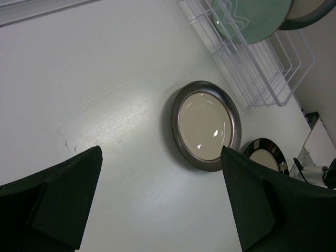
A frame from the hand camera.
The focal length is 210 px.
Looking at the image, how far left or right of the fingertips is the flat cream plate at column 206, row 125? right: 9.9 cm
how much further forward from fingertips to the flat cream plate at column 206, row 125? approx. 25.0 cm
